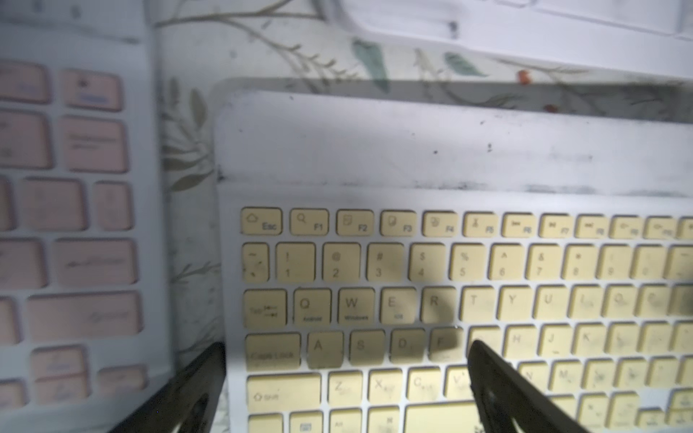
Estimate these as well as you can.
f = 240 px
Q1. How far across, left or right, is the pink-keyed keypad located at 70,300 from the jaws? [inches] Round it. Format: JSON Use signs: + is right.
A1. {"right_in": -4}

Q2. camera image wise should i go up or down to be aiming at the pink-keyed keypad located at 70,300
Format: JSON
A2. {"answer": "up"}

